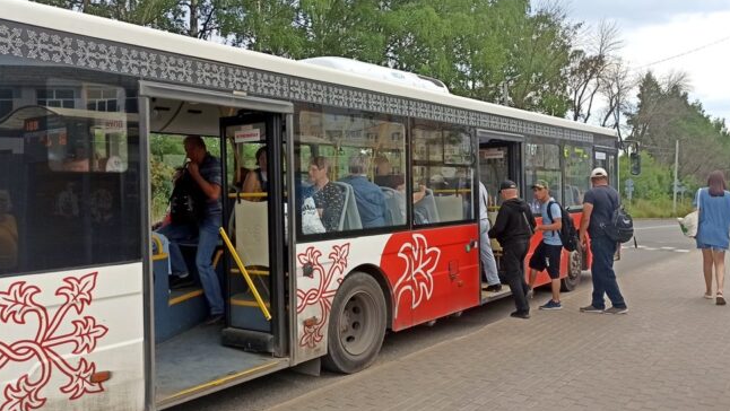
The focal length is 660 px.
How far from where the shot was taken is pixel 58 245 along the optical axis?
150 inches

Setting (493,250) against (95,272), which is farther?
(493,250)

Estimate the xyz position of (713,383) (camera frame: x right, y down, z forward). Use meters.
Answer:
(2.97, 1.52, 5.63)

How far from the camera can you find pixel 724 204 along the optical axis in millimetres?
9237

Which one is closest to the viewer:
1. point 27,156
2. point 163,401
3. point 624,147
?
point 27,156

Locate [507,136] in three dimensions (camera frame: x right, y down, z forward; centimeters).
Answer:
(194, -94, 891)

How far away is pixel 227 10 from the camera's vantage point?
14588mm

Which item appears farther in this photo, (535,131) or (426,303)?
(535,131)

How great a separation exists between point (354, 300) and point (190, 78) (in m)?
2.69

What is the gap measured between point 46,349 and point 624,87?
5038 centimetres

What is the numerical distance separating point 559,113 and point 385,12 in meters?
15.5

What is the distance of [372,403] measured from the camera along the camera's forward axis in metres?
5.27

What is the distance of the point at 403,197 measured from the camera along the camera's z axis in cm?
676

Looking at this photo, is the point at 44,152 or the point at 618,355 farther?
the point at 618,355

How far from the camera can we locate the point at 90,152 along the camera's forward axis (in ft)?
13.1

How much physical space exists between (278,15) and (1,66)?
11.3m

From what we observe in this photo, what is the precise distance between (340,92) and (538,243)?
4747 millimetres

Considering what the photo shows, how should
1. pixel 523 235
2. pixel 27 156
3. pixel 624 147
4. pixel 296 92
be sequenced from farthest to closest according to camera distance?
pixel 624 147 → pixel 523 235 → pixel 296 92 → pixel 27 156

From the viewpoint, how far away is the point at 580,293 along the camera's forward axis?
34.8ft

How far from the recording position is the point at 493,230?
8.39 meters

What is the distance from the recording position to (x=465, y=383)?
579cm

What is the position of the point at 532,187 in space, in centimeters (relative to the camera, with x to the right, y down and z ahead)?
(244, -25, 955)

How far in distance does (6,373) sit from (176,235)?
3.75 meters
